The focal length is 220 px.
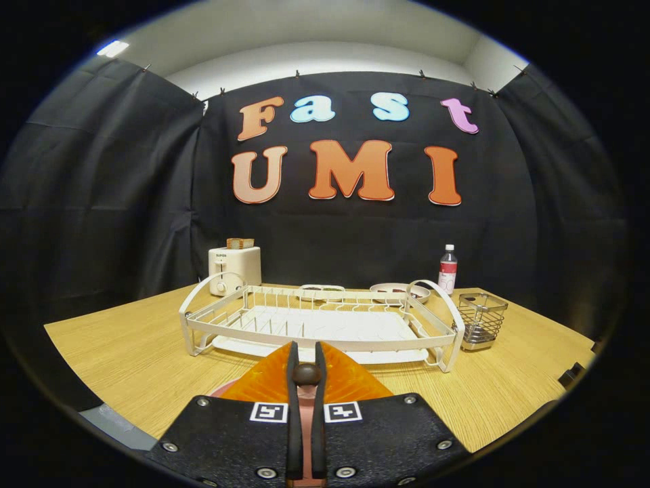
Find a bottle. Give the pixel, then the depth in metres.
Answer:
[447, 268], 0.632 metres

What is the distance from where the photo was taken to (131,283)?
634 millimetres

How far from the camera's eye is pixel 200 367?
0.812 feet

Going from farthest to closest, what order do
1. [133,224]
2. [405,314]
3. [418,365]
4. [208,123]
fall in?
[208,123], [133,224], [405,314], [418,365]

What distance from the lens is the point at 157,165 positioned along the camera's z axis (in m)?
0.752

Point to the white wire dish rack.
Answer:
(319,325)

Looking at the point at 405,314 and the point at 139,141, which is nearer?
the point at 405,314

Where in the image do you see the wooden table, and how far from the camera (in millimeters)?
(136,352), 229 millimeters

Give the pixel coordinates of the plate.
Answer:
(221, 390)

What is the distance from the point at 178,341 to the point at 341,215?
741mm

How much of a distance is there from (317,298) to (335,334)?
12.5cm

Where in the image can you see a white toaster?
(234,269)

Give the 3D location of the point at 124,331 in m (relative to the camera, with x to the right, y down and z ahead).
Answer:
(-0.415, 0.208, 0.284)

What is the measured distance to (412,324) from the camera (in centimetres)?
42.2

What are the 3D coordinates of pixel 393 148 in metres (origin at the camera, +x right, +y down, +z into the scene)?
(0.301, -0.464, 0.836)

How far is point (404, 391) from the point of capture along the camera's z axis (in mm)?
218

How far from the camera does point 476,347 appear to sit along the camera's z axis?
28.5cm

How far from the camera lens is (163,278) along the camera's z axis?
0.781 m

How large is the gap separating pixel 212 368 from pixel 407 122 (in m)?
1.169

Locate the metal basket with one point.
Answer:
[481,320]

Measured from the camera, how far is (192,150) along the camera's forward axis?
95.0 centimetres

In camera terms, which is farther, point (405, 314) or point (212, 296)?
point (212, 296)

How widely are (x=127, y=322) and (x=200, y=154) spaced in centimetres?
103.3
